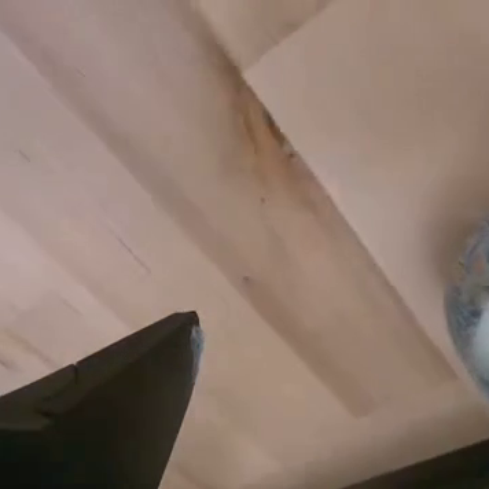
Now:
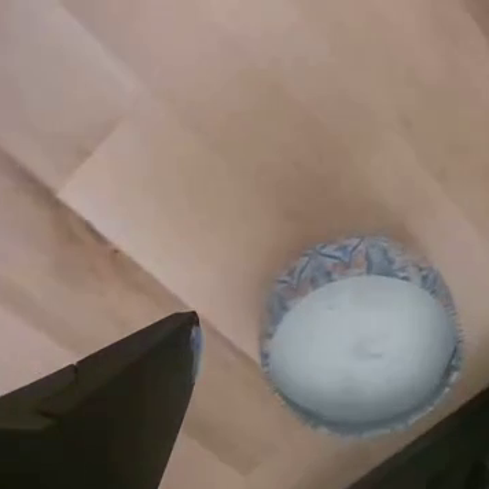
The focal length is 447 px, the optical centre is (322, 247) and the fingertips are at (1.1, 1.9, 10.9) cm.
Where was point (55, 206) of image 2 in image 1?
[238, 89]
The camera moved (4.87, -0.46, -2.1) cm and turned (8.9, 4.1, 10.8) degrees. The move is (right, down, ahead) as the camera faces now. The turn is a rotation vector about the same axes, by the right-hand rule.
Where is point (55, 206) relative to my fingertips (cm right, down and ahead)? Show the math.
Same point in image 1: (238, 89)
Lens distortion: small
With the camera's turn undone = (238, 89) rotated by (-8.9, -4.1, -10.8) degrees = (187, 182)
Shift in x = 187 - 55 = 132 px
Pixels from centre = 187 - 322 = -135 px
Depth = (focal length * move right - pixels from centre * move ahead) / shift = (447 * 4.87 - (-135) * (-2.1)) / 132 = (2176.89 - 283.5) / 132 = 1893.39 / 132 = 14.3 cm
Right of the camera = (x - centre x) * depth / focal length = (55 - 322) * 14.3 / 447 = -8.5 cm
Down from the camera = (y - centre y) * depth / focal length = (206 - 247) * 14.3 / 447 = -1.3 cm
Offset = (right, down, depth) - fingertips = (-8.5, -1.3, 14.3) - (1.1, 1.9, 10.9) = (-9.6, -3.2, 3.4) cm
If I closed now, would that point be between the fingertips? no
